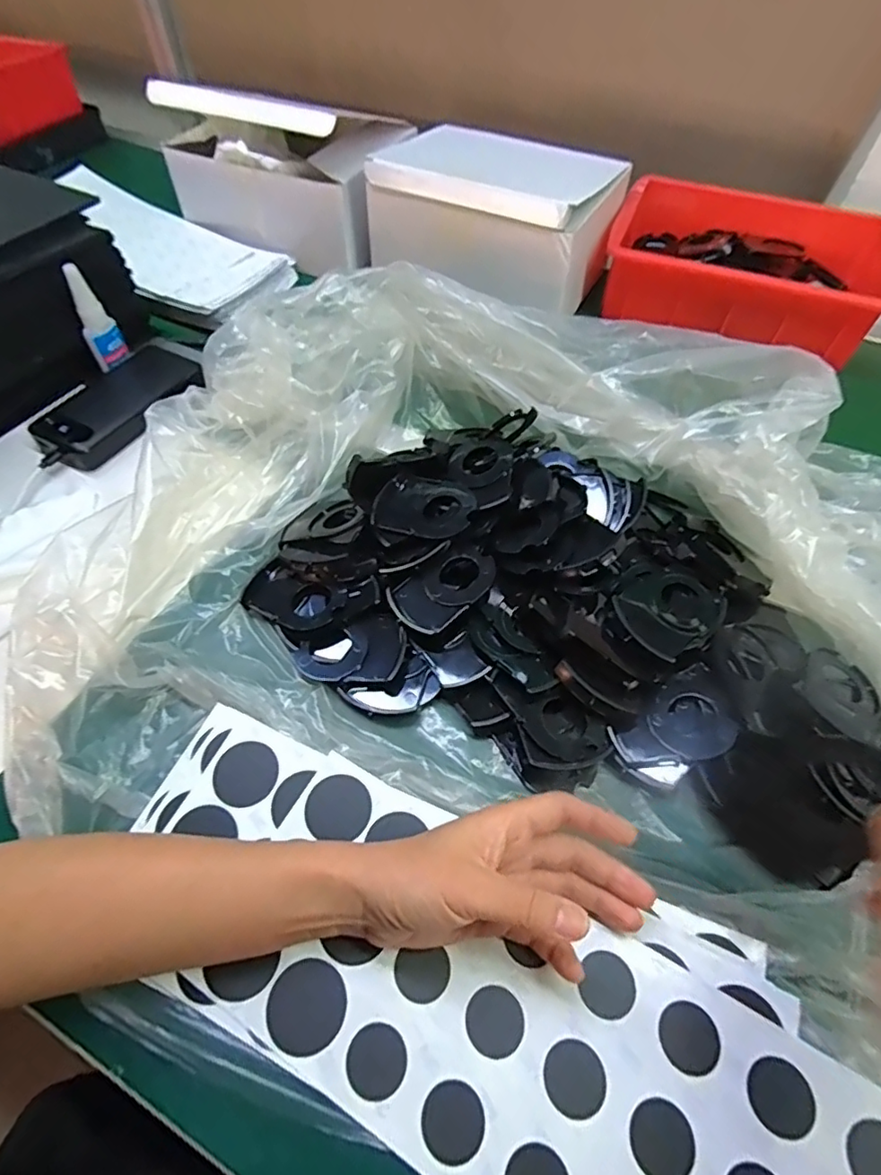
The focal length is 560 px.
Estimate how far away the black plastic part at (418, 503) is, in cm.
43.8
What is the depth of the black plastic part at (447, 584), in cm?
41.0
